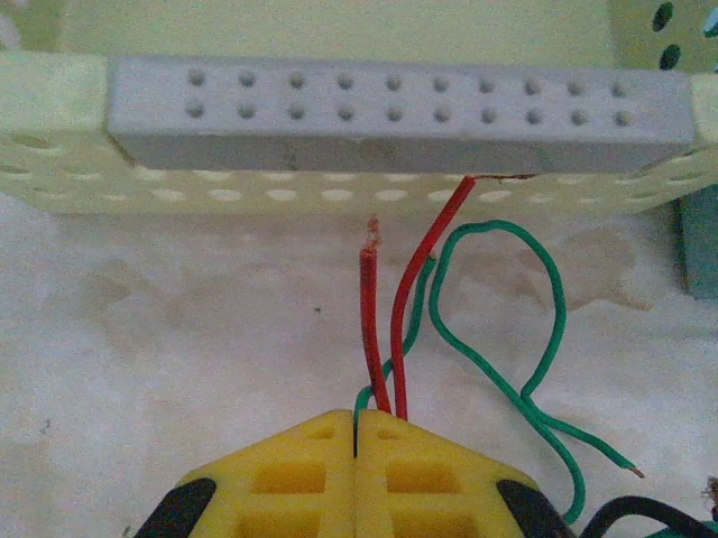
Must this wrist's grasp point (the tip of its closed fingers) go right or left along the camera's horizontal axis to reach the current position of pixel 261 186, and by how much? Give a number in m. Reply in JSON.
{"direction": "left", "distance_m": 0.023}

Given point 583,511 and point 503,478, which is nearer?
point 503,478

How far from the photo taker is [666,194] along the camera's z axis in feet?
0.411

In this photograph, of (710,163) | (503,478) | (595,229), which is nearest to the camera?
(503,478)

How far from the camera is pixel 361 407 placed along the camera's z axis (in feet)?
0.420

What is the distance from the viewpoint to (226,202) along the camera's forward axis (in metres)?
0.122

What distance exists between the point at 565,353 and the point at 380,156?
10.6cm

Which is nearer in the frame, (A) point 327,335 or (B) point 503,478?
(B) point 503,478

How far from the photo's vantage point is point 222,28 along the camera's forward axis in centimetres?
14.7

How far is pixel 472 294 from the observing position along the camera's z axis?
0.455ft

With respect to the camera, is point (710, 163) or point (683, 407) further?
point (683, 407)

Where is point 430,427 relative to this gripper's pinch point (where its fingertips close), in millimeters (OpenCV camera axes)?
(22, 11, 36)

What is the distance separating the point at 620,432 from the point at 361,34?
0.155 metres

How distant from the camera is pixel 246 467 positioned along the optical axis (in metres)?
0.067

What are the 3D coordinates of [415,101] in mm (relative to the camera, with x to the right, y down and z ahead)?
(8, -23, 58)

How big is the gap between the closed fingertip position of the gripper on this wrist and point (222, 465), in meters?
0.033

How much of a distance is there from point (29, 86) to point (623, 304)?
0.522 feet

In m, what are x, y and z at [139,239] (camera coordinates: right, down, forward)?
(-0.064, -0.010, 0.133)

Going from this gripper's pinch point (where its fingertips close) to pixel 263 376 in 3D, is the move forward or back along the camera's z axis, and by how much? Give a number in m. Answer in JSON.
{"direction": "forward", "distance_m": 0.034}

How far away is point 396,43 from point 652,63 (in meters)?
0.084

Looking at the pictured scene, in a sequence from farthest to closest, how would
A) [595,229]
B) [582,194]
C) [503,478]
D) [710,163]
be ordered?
[595,229] > [582,194] > [710,163] > [503,478]

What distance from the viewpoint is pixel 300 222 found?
0.453 ft

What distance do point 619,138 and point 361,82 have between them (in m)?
0.036

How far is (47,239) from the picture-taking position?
0.427ft

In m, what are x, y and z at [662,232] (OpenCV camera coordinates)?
(0.106, -0.014, 0.149)

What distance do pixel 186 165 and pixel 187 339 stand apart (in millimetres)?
76

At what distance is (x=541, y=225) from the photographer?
0.145m
